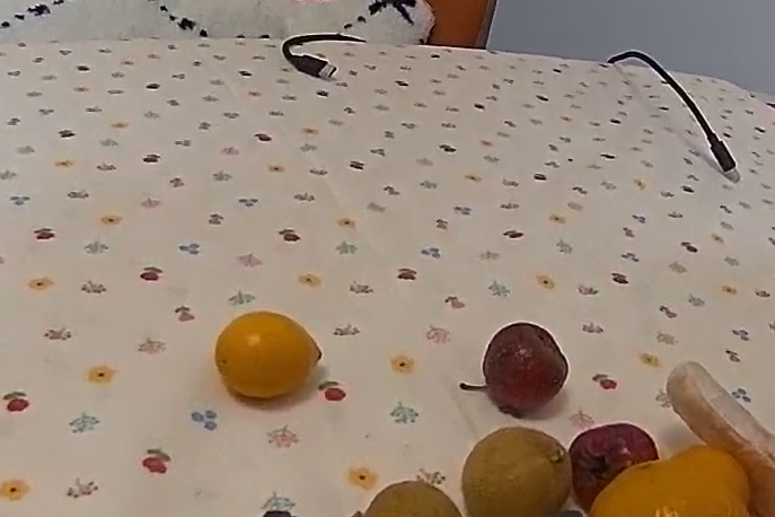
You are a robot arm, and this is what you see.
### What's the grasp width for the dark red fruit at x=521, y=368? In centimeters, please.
2.4 centimetres

